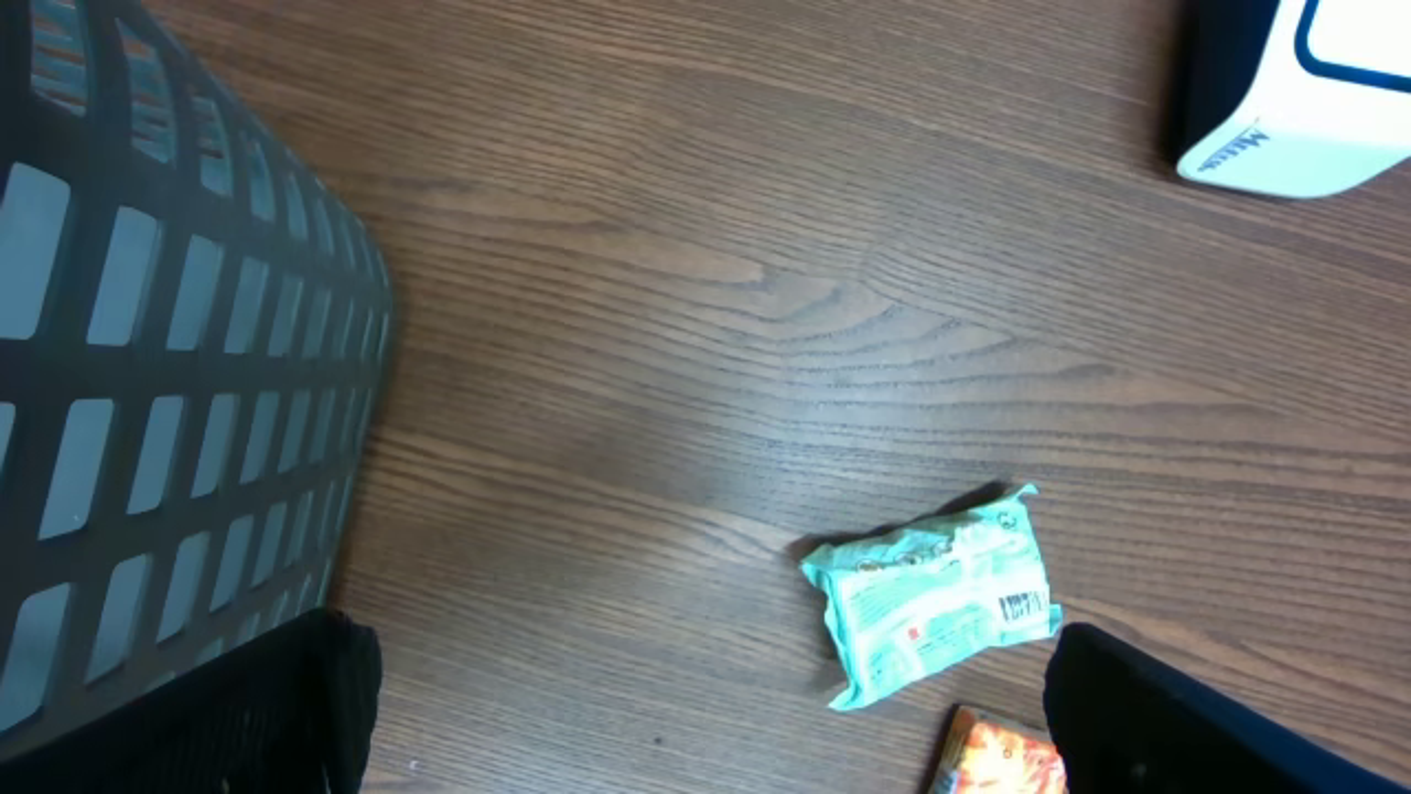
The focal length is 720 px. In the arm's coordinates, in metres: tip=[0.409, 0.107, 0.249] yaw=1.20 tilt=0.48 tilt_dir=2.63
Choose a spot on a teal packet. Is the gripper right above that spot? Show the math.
Teal packet: pixel (933, 587)
Going straight down, the gripper lands at: (667, 477)
Offset right in the picture ≈ 0.124 m
Offset up in the picture ≈ -0.048 m
Picture right, in the arm's axes = (cos(yaw), sin(yaw)) = (cos(1.20), sin(1.20)) = (0.362, 0.932)
Picture up, in the arm's axes = (-sin(yaw), cos(yaw)) = (-0.932, 0.362)
Move = offset right × picture right + offset up × picture up = 0.124 × (0.362, 0.932) + (-0.048) × (-0.932, 0.362) = (0.090, 0.098) m
Target = tip + move = (0.409, 0.107) + (0.090, 0.098) = (0.499, 0.205) m
Length of the move = √(0.090² + 0.098²) = 0.133 m
Lined up (within 0.02 m)? 0.133 ≥ 0.02, so no
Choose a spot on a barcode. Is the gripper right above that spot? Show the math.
Barcode: pixel (1021, 605)
Going straight down, the gripper lands at: (667, 477)
Offset right in the picture ≈ 0.170 m
Offset up in the picture ≈ -0.059 m
Picture right, in the arm's axes = (cos(yaw), sin(yaw)) = (cos(1.20), sin(1.20)) = (0.362, 0.932)
Picture up, in the arm's axes = (-sin(yaw), cos(yaw)) = (-0.932, 0.362)
Move = offset right × picture right + offset up × picture up = 0.170 × (0.362, 0.932) + (-0.059) × (-0.932, 0.362) = (0.117, 0.137) m
Target = tip + move = (0.409, 0.107) + (0.117, 0.137) = (0.526, 0.244) m
Length of the move = √(0.117² + 0.137²) = 0.180 m
Lined up (within 0.02 m)? 0.180 ≥ 0.02, so no
